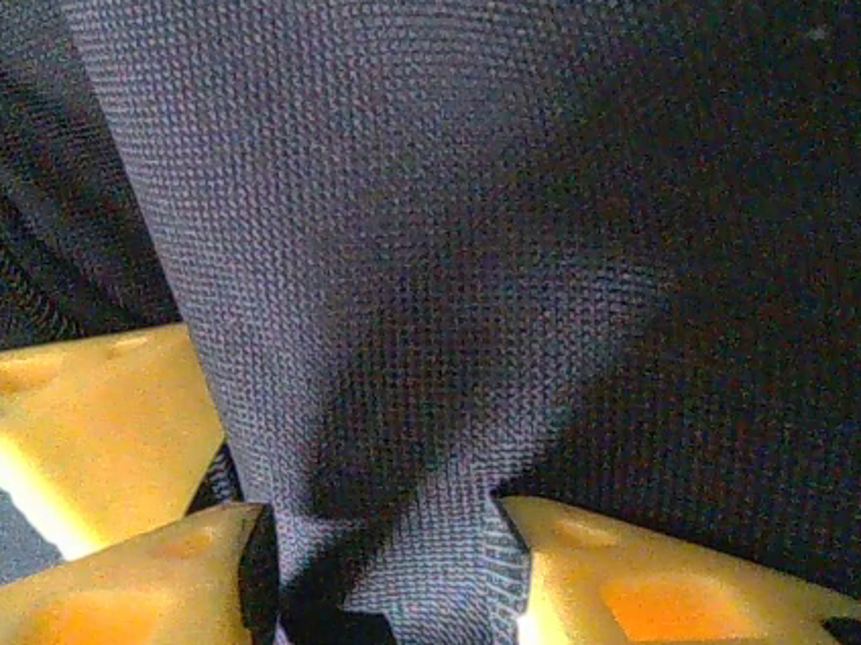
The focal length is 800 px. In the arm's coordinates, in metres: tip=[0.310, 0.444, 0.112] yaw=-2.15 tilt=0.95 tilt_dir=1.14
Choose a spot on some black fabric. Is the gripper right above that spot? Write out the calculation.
Black fabric: pixel (552, 92)
Where the gripper would land: (396, 528)
Gap right in the image ≈ 0.006 m
Gap up in the image ≈ 0.054 m
Image right, in the arm's axes = (cos(yaw), sin(yaw)) = (cos(-2.15), sin(-2.15)) = (-0.547, -0.837)
Image up, in the arm's axes = (-sin(yaw), cos(yaw)) = (0.837, -0.547)
Move = gap right × image right + gap up × image up = 0.006 × (-0.547, -0.837) + 0.054 × (0.837, -0.547) = (0.042, -0.035) m
New position = tip + move = (0.310, 0.444) + (0.042, -0.035) = (0.352, 0.409) m
Length of the move = √(0.042² + (-0.035)²) = 0.055 m
Lined up (within 0.02 m)? 0.055 ≥ 0.02, so no
